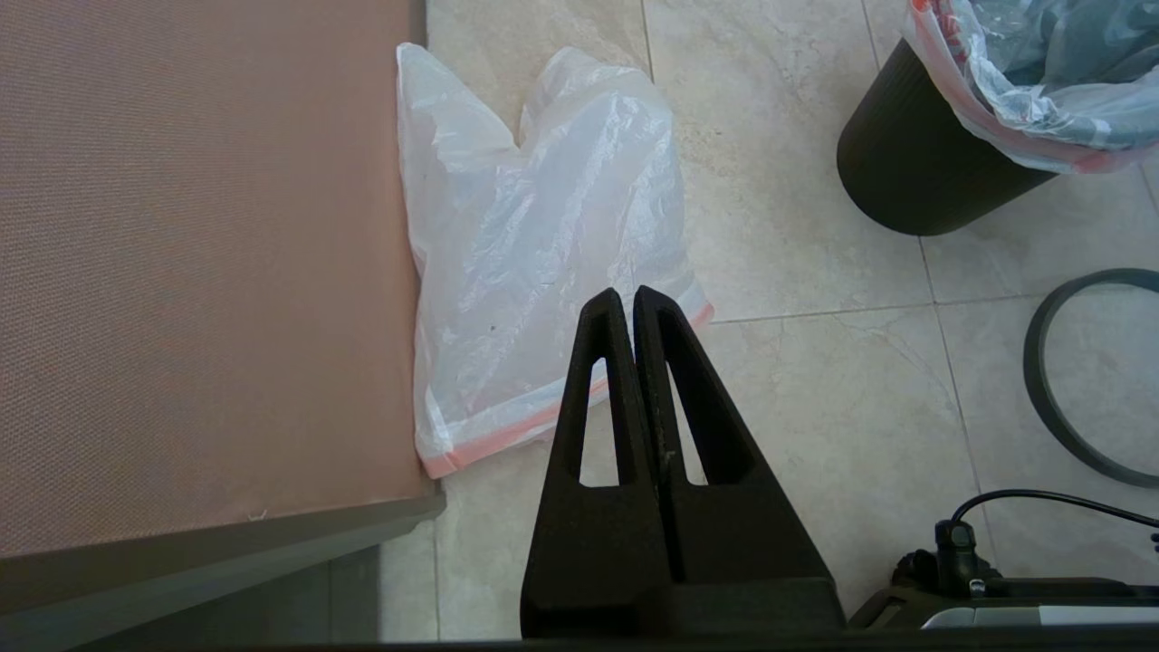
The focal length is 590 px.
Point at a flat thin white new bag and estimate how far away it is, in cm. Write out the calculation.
Location: (534, 299)
Edges: (415, 261), (686, 246)
Span in pixels = √((686 - 415)² + (261 - 246)²) = 271 px
True span ≈ 27.5 cm
Distance from the camera = focal length × true span / span in pixels = 590 × 27.5 / 271 = 59.9 cm
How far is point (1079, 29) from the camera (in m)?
0.559
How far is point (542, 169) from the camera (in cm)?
58.7
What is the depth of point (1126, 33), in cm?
53.9
